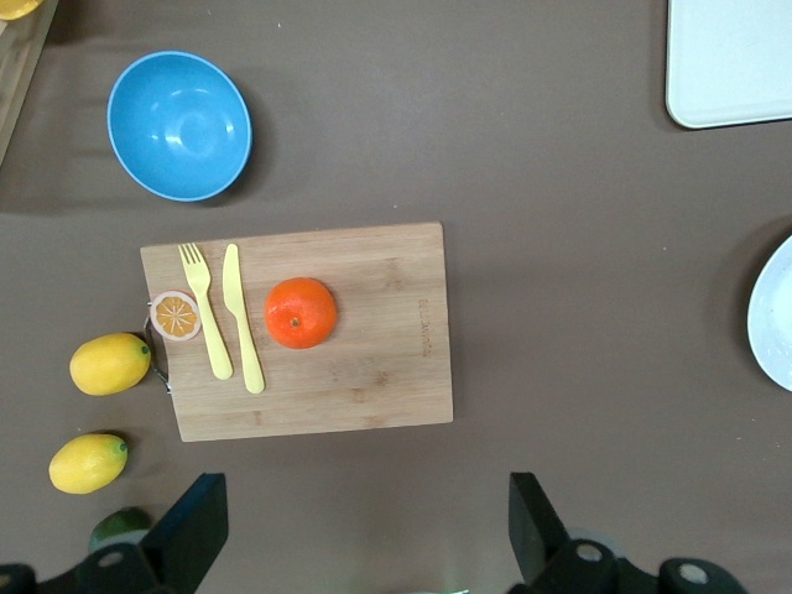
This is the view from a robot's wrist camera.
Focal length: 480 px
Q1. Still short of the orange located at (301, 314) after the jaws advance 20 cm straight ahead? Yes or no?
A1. Yes.

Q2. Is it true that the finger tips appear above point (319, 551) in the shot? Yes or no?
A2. Yes.

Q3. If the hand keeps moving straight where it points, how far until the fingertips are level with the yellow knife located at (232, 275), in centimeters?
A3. Around 36.9 cm.

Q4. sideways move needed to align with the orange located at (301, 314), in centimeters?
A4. 8.9 cm left.

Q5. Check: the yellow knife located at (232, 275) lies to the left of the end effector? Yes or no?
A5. Yes.

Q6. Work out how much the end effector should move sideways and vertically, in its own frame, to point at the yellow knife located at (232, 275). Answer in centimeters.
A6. 17.5 cm left, 6.0 cm up.

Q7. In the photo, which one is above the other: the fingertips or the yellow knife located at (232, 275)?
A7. The yellow knife located at (232, 275).

